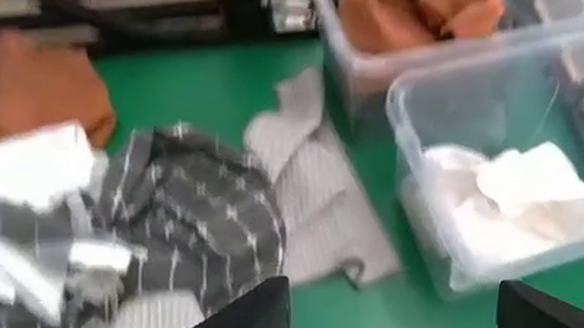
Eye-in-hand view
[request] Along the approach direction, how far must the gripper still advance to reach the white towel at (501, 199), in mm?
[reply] 261
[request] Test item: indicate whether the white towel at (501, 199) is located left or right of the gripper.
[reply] right
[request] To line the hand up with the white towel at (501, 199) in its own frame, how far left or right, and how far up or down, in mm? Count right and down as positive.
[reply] (106, 64)
